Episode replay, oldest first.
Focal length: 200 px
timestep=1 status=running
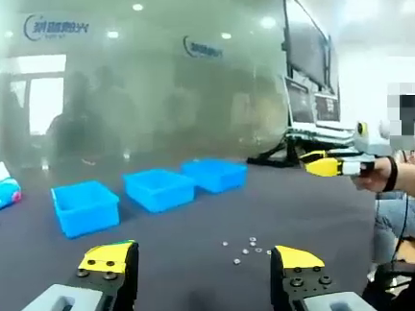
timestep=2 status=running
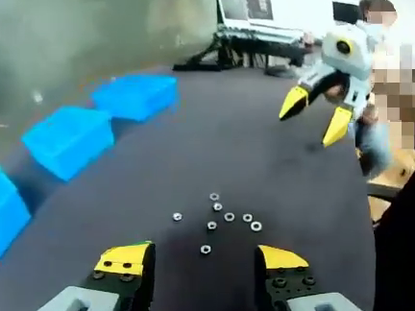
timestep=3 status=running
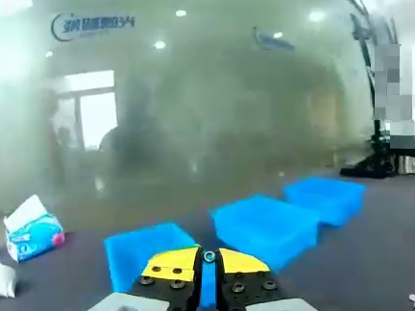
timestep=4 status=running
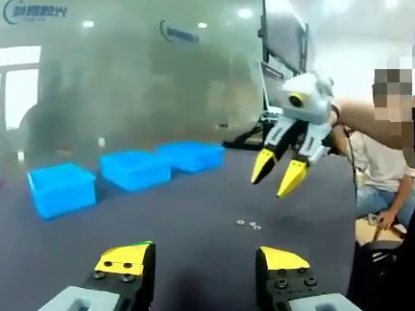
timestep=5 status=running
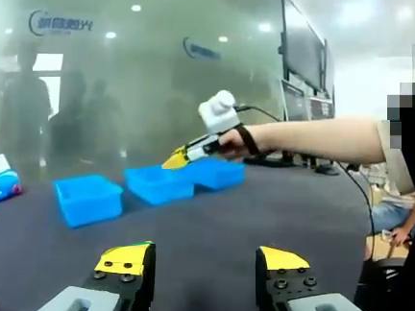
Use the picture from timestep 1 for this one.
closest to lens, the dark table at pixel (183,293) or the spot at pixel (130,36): The dark table at pixel (183,293)
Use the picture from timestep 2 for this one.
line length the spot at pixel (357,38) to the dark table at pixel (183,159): 11.3 inches
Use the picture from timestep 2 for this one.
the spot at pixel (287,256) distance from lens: 3.4 inches
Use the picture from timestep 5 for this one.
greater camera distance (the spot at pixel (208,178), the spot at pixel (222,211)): The spot at pixel (208,178)
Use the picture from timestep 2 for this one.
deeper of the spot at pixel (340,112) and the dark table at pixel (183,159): The dark table at pixel (183,159)
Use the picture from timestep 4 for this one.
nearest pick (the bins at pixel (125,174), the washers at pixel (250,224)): The washers
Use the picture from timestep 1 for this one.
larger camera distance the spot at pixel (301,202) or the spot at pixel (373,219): The spot at pixel (301,202)
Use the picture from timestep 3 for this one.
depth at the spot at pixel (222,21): 22.0 inches
